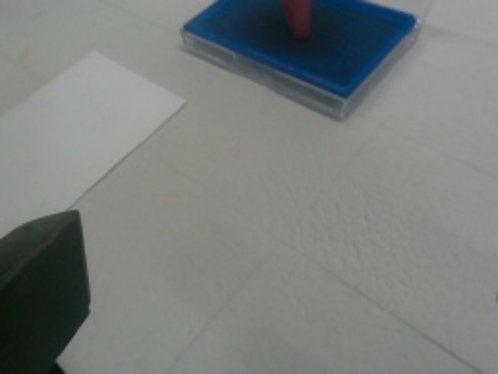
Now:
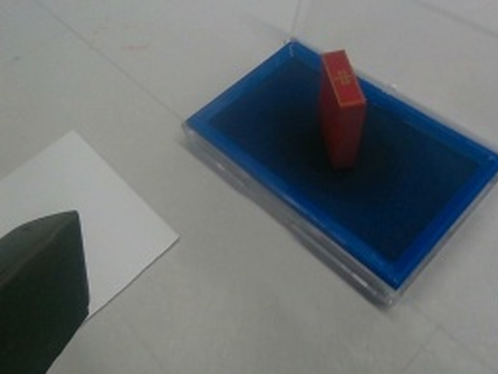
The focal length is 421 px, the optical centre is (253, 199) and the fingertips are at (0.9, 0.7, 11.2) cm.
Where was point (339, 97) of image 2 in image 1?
out of view
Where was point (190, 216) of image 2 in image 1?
[192, 89]
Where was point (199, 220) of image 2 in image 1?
[200, 90]
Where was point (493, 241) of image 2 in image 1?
[416, 75]
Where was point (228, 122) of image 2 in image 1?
[215, 23]
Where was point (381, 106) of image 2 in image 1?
out of view
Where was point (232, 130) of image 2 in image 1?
[218, 27]
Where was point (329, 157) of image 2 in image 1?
[291, 31]
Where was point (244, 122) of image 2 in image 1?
[227, 22]
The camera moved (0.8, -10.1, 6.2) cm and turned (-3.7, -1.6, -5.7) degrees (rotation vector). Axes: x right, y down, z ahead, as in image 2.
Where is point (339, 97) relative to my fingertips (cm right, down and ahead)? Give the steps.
Match in image 1: out of view, so can't triangulate
Depth by eye ≈ 16.3 cm
Right of the camera = (x - centre x) · depth / focal length = (339 - 253) · 16.3 / 421 = 3.3 cm
Down from the camera = (y - centre y) · depth / focal length = (97 - 199) · 16.3 / 421 = -3.9 cm
Offset = (right, down, depth) - fingertips = (3.3, -3.9, 16.3) - (0.9, 0.7, 11.2) = (2.4, -4.6, 5.1) cm
If I closed now, would that point be between the fingertips? no
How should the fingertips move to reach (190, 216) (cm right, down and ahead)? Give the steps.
Match in image 1: (192, 89)
Lens distortion: small
Corrected for the turn = (192, 89) rotated by (3.7, 1.6, 5.7) degrees = (216, 55)
Disparity in y = 55 - 216 = -161 px
Pixels from centre = 55 - 199 = -144 px
Depth = (focal length · move down - pixels from centre · move ahead) / disparity = (421 · (-10.1) - (-144) · 6.2) / (-161) = (-4252.1 - (-892.8)) / (-161) = -3359.3 / (-161) = 20.9 cm
Right of the camera = (x - centre x) · depth / focal length = (190 - 253) · 20.9 / 421 = -3.1 cm
Down from the camera = (y - centre y) · depth / focal length = (216 - 199) · 20.9 / 421 = 0.8 cm
Offset = (right, down, depth) - fingertips = (-3.1, 0.8, 20.9) - (0.9, 0.7, 11.2) = (-4.0, 0.1, 9.7) cm
If I closed now, would that point be between the fingertips? no
